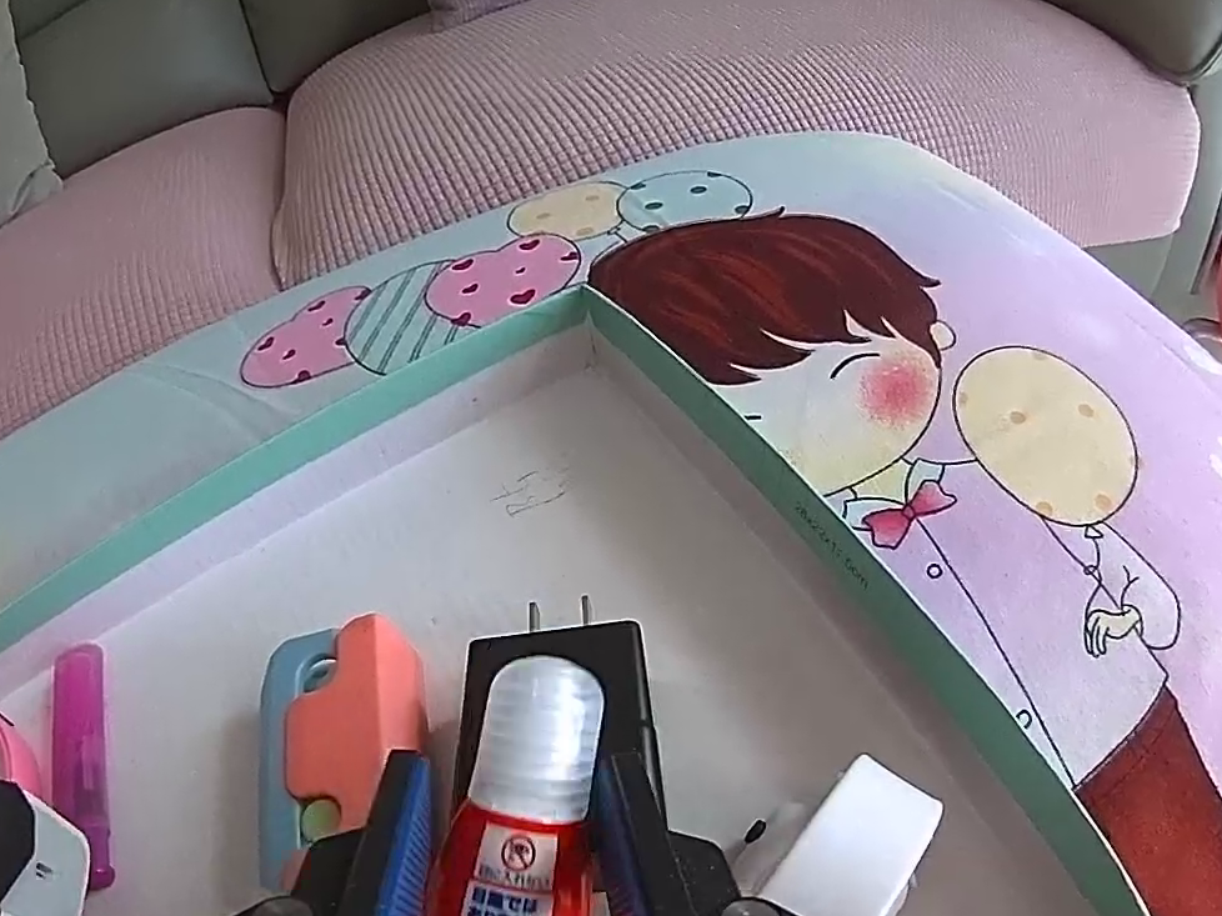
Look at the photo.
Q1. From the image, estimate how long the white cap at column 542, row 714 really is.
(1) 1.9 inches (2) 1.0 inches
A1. (2) 1.0 inches

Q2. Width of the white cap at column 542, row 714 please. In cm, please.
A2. 1.8 centimetres.

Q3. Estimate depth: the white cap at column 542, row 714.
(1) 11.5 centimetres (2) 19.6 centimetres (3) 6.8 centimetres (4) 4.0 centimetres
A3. (1) 11.5 centimetres

